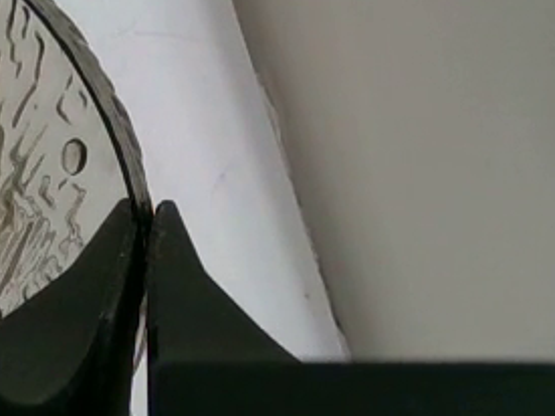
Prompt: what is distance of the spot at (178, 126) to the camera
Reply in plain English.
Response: Relative to the camera, the spot at (178, 126) sits at a depth of 515 mm.

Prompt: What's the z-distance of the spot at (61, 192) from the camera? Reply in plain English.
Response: The distance between the lens and the spot at (61, 192) is 156 mm.

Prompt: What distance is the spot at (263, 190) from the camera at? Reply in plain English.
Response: Looking through the camera, the spot at (263, 190) is about 586 mm away.

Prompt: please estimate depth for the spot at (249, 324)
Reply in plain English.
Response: Measured from the camera, the spot at (249, 324) is 91 mm away.

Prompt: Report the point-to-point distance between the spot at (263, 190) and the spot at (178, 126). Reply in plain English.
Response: Between the spot at (263, 190) and the spot at (178, 126), the distance is 98 mm.

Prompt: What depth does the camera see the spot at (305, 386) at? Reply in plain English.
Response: The spot at (305, 386) lies at roughly 34 mm from the camera.

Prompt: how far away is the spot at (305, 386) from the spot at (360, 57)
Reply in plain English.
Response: The 3D distance between the spot at (360, 57) and the spot at (305, 386) comes to 517 mm.

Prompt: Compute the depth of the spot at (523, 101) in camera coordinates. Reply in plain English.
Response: In camera coordinates, the spot at (523, 101) has a depth of 491 mm.

